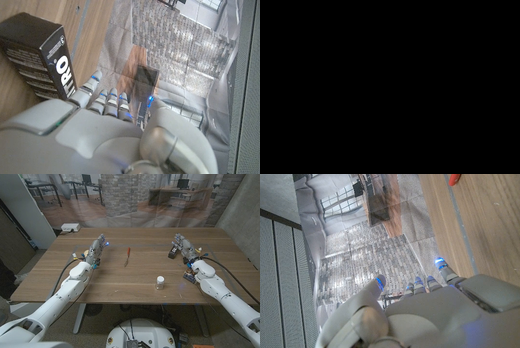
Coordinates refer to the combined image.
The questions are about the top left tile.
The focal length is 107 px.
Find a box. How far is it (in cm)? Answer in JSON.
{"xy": [33, 53], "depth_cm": 9.7}
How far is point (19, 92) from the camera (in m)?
0.131
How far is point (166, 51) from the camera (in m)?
0.604
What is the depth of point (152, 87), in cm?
56.9
